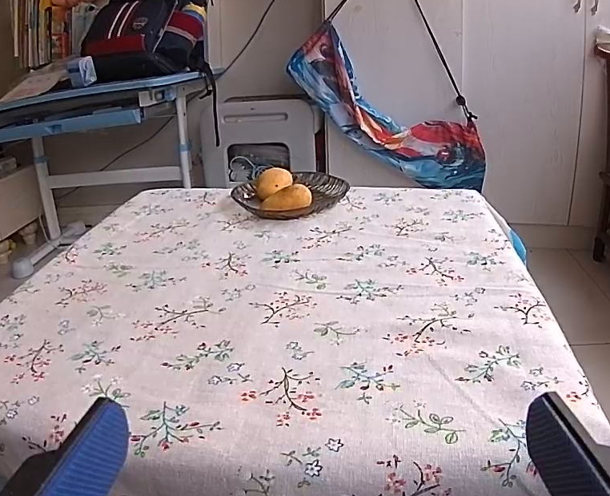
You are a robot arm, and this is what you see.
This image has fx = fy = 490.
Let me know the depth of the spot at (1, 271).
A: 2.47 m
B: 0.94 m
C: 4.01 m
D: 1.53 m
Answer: D
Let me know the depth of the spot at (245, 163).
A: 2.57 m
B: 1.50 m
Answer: B
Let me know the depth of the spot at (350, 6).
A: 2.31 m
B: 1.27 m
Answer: B
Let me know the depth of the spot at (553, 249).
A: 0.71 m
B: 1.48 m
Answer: B
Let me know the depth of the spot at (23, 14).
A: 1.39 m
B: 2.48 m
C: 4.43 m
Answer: A
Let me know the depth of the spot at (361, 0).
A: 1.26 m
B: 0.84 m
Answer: A
